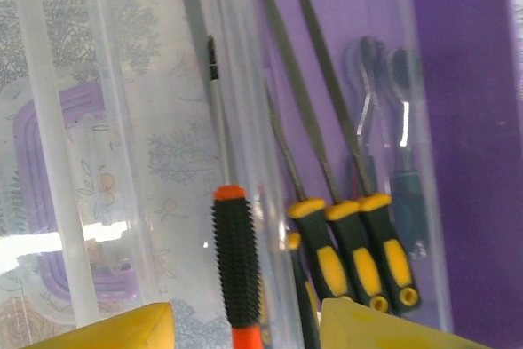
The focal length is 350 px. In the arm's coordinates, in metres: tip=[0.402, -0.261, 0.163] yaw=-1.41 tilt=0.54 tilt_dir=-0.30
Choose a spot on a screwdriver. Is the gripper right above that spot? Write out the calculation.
Screwdriver: at (385, 246)
Spot straight below the gripper: (233, 299)
Offset right in the picture ≈ 0.081 m
Offset up in the picture ≈ 0.009 m
Picture right, in the arm's axes = (cos(yaw), sin(yaw)) = (cos(-1.41), sin(-1.41)) = (0.160, -0.987)
Picture up, in the arm's axes = (-sin(yaw), cos(yaw)) = (0.987, 0.160)
Move = offset right × picture right + offset up × picture up = 0.081 × (0.160, -0.987) + 0.009 × (0.987, 0.160) = (0.022, -0.079) m
Goal = tip + move = (0.402, -0.261) + (0.022, -0.079) = (0.424, -0.340) m
Distance to move = √(0.022² + (-0.079)²) = 0.082 m
Lined up (within 0.02 m)? 0.082 ≥ 0.02, so no
